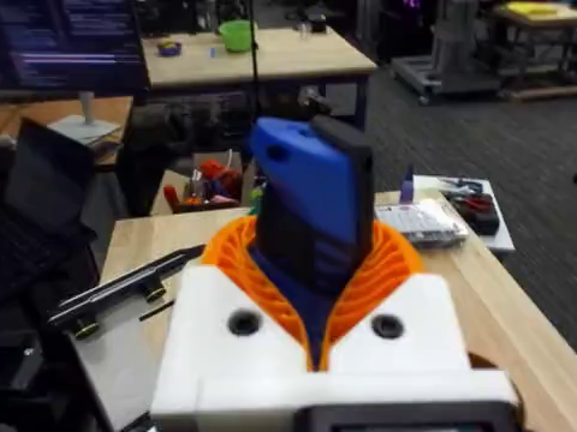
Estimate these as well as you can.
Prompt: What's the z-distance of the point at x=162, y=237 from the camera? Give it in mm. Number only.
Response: 941

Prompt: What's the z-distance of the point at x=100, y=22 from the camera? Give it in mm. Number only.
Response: 1386

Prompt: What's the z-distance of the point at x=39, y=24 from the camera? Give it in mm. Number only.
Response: 1377

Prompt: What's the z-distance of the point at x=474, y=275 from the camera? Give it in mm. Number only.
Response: 832

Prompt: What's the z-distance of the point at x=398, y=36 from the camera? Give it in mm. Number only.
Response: 4755

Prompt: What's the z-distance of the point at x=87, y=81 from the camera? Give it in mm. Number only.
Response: 1483

